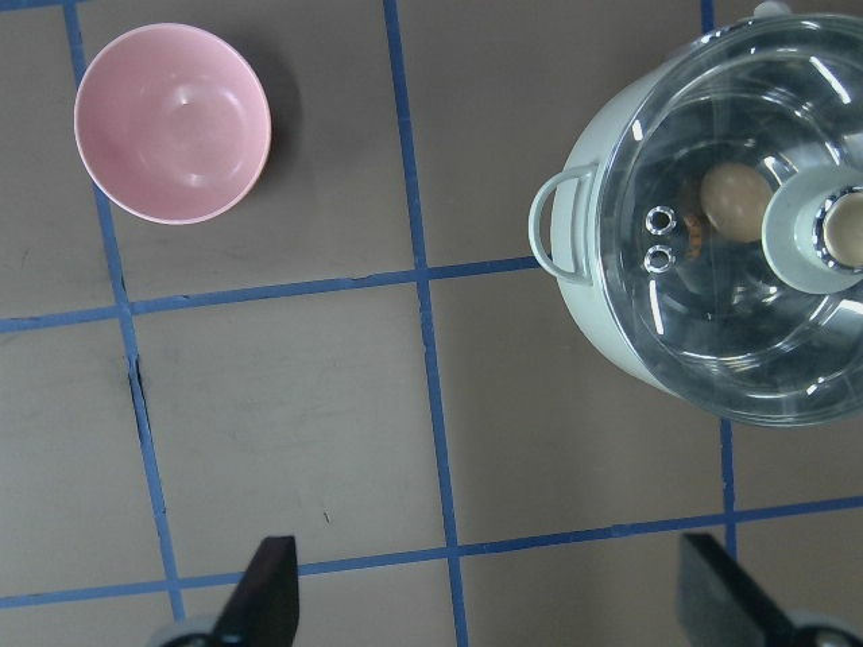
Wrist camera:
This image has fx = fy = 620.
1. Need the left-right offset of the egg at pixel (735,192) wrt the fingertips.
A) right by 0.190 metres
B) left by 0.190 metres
A
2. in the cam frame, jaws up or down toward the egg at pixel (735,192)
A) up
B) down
A
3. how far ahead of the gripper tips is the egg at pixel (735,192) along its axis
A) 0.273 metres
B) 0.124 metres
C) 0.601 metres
A
